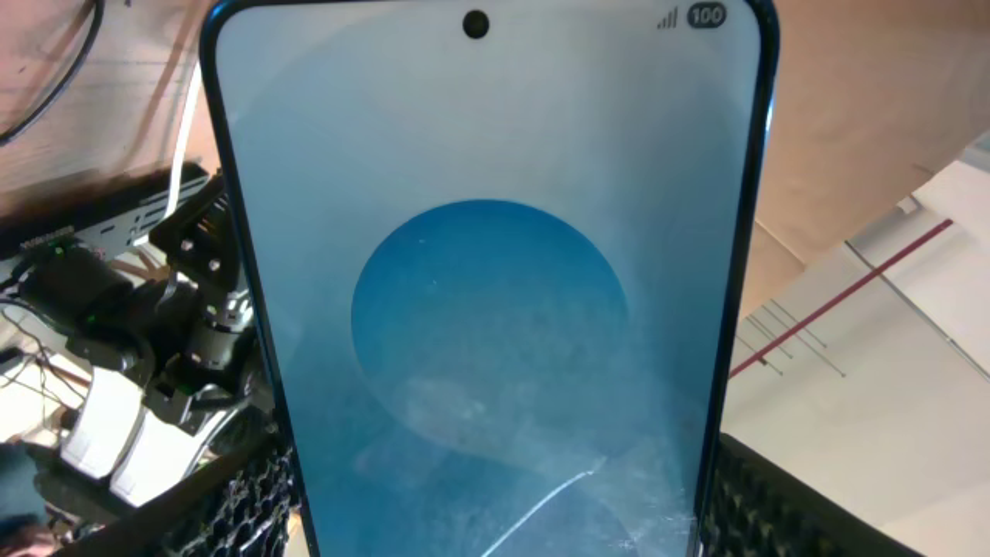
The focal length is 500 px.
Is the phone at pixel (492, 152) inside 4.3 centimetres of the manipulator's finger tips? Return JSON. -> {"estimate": false}
